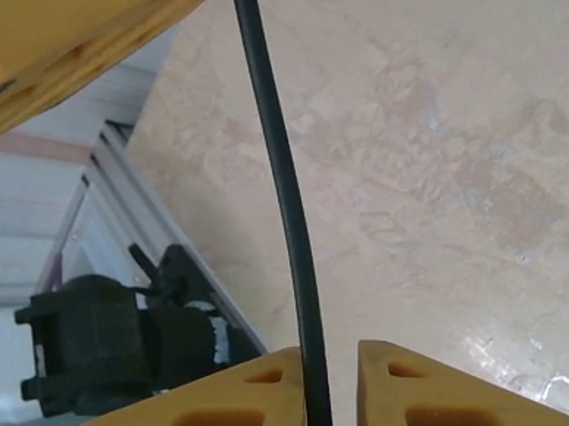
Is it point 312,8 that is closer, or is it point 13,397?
point 13,397

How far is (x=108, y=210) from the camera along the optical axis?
2.175 ft

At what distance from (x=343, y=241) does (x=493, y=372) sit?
0.440 ft

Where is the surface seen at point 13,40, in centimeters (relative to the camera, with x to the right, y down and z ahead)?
(-2.9, -1.9, 6.3)

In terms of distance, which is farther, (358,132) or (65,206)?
(65,206)

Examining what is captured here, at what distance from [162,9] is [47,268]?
747 millimetres

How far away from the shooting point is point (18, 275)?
0.753 metres

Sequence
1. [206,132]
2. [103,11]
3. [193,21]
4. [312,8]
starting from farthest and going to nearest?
[193,21]
[206,132]
[312,8]
[103,11]

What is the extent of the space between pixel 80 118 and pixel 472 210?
1.626ft

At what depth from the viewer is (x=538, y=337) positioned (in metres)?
0.303

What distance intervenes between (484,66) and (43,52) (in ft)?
1.041

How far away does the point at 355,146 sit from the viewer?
0.407 metres

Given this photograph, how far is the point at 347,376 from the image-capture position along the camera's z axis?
397 millimetres

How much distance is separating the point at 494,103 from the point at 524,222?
0.239 ft

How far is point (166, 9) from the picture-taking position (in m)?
0.079

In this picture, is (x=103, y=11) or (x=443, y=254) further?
(x=443, y=254)

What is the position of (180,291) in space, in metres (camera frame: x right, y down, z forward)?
(-0.091, 0.068, 0.528)

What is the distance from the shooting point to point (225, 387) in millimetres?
79

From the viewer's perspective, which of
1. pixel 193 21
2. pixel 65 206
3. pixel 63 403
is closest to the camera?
pixel 63 403

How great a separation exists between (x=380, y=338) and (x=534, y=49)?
0.666 ft

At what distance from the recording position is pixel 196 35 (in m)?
0.569

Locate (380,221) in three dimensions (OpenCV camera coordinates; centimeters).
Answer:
(6.4, 0.5, 38.6)

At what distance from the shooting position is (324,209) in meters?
0.424
